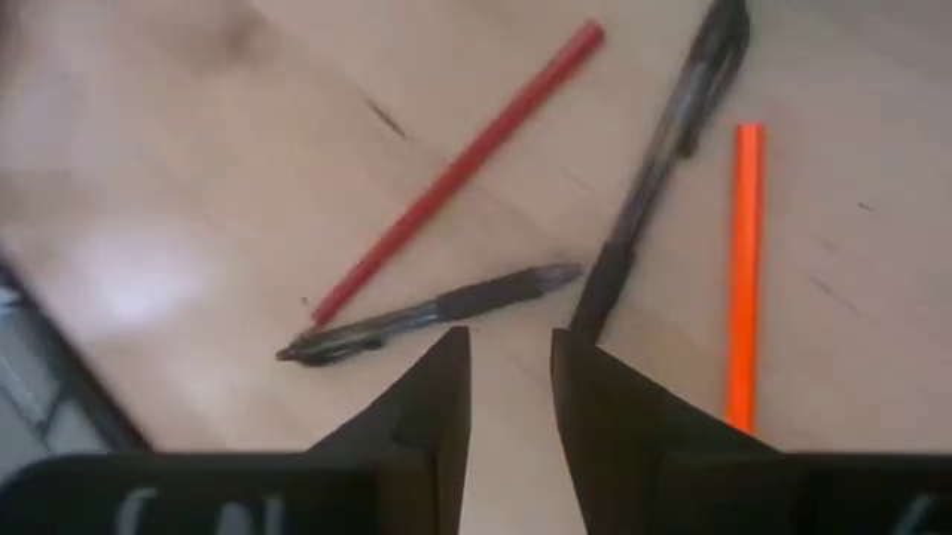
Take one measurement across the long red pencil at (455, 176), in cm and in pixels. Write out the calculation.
Real size ≈ 16.3 cm
Edge pixels: (316, 323), (600, 25)
Apparent size = sqrt((600 - 316)^2 + (323 - 25)^2) = 412 px
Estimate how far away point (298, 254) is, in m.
0.215
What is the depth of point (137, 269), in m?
0.262
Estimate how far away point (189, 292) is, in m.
0.246
